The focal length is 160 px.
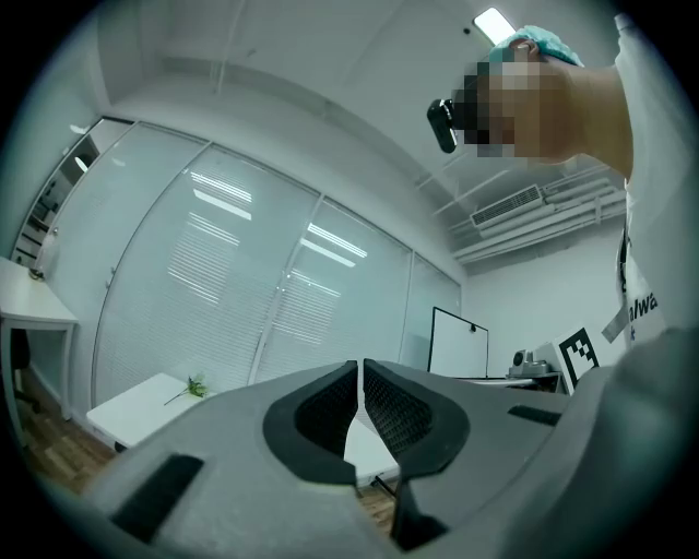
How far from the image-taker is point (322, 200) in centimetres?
130.2

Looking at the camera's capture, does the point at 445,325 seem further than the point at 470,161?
No

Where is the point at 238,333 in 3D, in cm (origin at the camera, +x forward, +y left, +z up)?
(82.8, 65.9, -32.1)

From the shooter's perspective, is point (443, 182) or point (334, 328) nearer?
point (334, 328)

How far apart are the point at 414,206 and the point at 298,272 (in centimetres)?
168.0

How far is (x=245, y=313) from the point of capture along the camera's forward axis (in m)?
0.871

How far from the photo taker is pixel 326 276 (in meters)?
1.186

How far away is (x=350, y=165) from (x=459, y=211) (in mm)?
1748

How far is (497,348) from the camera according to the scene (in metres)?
1.547

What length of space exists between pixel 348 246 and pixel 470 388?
4.334 ft

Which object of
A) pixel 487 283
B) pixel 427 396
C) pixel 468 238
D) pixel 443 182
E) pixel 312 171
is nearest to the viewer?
pixel 427 396

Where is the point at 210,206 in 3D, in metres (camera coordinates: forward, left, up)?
(0.854, 0.949, 0.484)

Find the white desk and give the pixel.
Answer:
[141, 405]

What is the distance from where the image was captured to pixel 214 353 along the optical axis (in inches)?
28.75

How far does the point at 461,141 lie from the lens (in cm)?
130.2

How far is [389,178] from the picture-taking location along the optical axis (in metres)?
1.810

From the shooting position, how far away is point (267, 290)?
3.165ft

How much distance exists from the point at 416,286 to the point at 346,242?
85.7 cm
